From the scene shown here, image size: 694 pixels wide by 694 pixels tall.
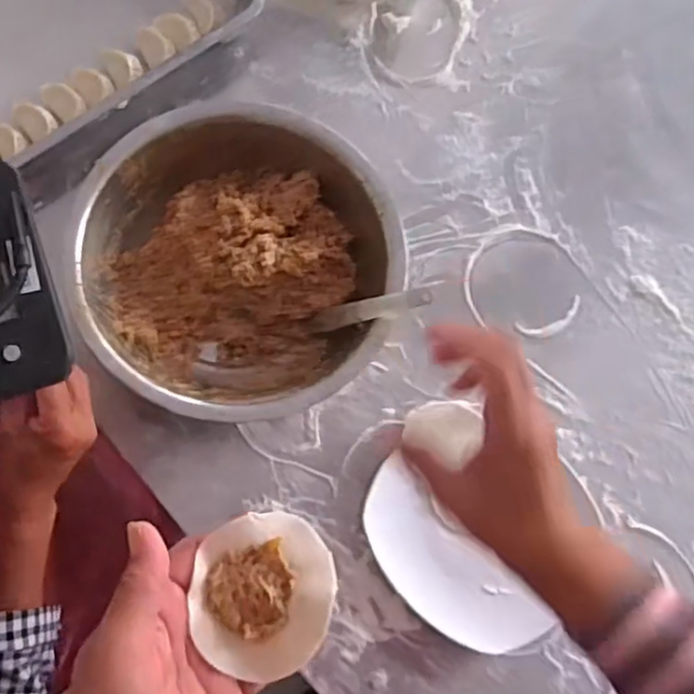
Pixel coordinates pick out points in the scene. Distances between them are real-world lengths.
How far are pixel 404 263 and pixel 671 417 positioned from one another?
0.298 meters

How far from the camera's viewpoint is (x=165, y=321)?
642 mm

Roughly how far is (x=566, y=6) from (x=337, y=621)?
0.710 meters

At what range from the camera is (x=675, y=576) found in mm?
688

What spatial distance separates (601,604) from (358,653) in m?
0.271

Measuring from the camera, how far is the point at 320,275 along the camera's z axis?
0.652 m

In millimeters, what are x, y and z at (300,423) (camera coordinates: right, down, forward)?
(-46, 68, 650)

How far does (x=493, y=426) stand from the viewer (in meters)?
0.405

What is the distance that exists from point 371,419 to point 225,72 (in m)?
0.390

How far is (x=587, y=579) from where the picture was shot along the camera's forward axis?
405mm

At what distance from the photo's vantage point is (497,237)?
72.9 cm

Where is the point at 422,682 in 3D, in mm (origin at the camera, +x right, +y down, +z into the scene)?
(54, 273, 618)

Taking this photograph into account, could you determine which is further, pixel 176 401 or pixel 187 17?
pixel 187 17

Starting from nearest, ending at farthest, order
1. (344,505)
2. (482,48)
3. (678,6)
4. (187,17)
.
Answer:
(344,505) < (187,17) < (482,48) < (678,6)

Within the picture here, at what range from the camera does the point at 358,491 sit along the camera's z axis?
0.645m

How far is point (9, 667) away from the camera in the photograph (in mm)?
463

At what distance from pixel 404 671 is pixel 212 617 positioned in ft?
1.064

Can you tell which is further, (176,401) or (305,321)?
(305,321)

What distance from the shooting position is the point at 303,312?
0.648 metres

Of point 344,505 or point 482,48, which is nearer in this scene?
point 344,505

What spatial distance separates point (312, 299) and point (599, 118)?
0.372 m

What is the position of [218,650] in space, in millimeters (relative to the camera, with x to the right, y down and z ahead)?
(-63, 145, 341)

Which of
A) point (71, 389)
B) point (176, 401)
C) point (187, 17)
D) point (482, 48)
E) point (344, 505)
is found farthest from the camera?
point (482, 48)
